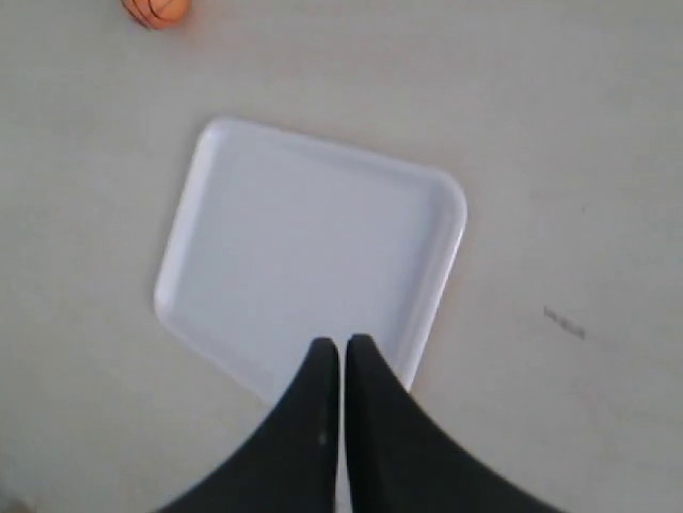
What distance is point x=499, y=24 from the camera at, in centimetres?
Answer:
30.0 centimetres
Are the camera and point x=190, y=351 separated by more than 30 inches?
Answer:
no
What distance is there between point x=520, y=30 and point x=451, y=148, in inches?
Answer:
2.8 inches
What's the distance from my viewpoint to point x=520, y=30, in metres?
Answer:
0.293 metres
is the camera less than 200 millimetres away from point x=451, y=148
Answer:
no
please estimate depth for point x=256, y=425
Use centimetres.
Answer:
37.7 centimetres
